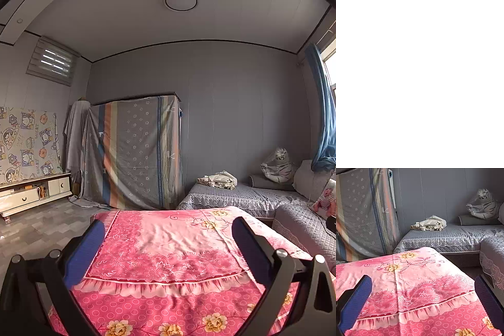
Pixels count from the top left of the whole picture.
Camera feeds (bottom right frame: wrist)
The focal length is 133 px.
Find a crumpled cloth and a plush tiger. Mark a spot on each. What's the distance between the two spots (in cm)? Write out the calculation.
Crumpled cloth: pixel (430, 223), depth ≈ 191.7 cm
Plush tiger: pixel (484, 205), depth ≈ 199.0 cm
Gap across the image ≈ 96.8 cm
Depth gap = 199.0 - 191.7 = 7.3 cm
Straight-line distance = √(gap across the image² + depth gap²) = √(96.8² + 7.3²) = 97.1 cm
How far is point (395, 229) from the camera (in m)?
2.07
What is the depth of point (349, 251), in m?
2.12
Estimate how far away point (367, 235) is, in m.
2.02
